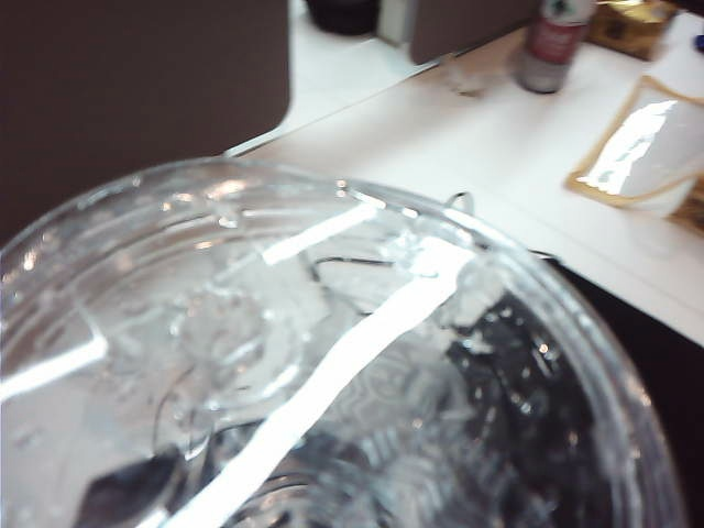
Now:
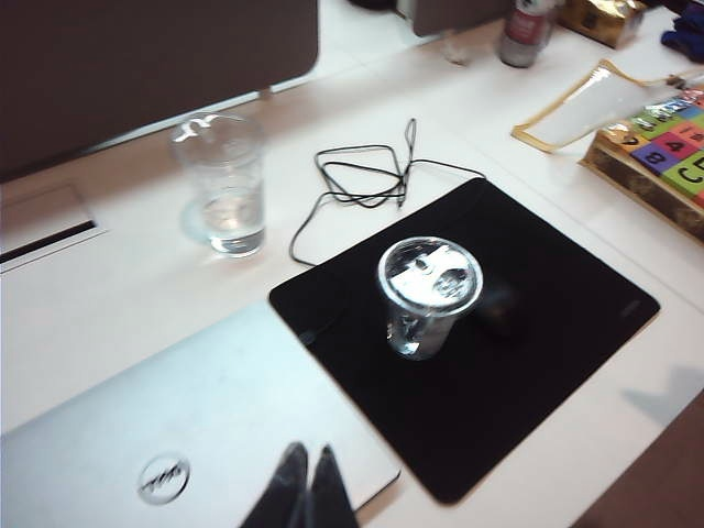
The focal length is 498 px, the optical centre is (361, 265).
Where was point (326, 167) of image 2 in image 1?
[322, 266]
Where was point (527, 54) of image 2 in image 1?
[555, 76]
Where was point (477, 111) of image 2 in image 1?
[511, 157]
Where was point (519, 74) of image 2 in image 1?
[547, 102]
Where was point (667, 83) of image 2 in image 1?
out of view
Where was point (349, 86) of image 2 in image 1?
[334, 138]
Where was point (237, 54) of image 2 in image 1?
[173, 112]
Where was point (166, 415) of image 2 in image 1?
out of view
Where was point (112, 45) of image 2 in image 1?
out of view
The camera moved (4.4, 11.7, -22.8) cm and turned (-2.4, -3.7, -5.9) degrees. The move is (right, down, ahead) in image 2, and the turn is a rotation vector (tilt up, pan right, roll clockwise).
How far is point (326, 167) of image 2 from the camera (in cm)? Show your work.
Match in image 1: (322, 266)
Lens distortion: small
Corrected for the turn = (322, 266) rotated by (2.4, 3.7, 5.9) degrees = (355, 243)
Disparity in y = 243 − 167 = 76 px
Pixels from centre = 243 − 265 = -22 px
Depth = (focal length × move down − pixels from centre × move ahead) / disparity = (498 × 11.7 − (-22) × (-22.8)) / 76 = (5826.6 − 501.6) / 76 = 5325 / 76 = 70.1 cm
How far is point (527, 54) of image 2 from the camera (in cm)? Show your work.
Match in image 1: (555, 76)
Lens distortion: small
Corrected for the turn = (555, 76) rotated by (2.4, 3.7, 5.9) degrees = (617, 70)
Disparity in x = 617 − 527 = 90 px
Pixels from centre = 617 − 361 = 256 px
Depth = (focal length × move right − pixels from centre × move ahead) / disparity = (498 × 4.4 − 256 × (-22.8)) / 90 = (2191.2 − (-5836.8)) / 90 = 8028 / 90 = 89.2 cm
